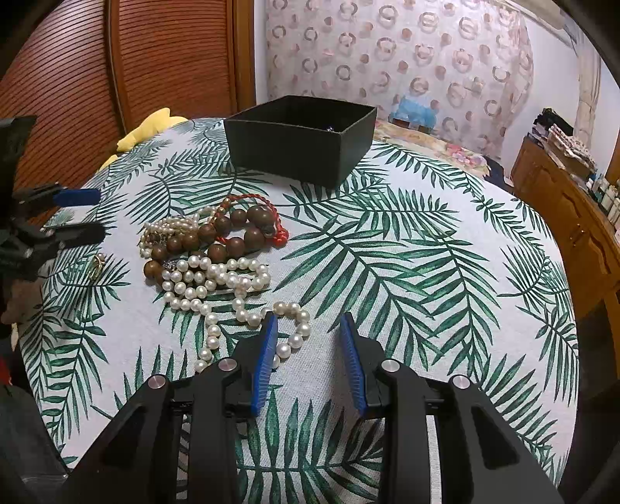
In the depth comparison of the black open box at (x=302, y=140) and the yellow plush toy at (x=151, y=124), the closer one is the black open box.
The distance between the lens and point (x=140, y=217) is 19.2 centimetres.
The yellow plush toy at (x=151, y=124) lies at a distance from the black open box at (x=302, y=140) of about 67.4 centimetres.
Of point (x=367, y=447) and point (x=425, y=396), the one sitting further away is point (x=367, y=447).
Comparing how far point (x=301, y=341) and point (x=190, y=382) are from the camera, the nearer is point (x=190, y=382).
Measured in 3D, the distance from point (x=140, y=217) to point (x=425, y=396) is 25.9 centimetres.
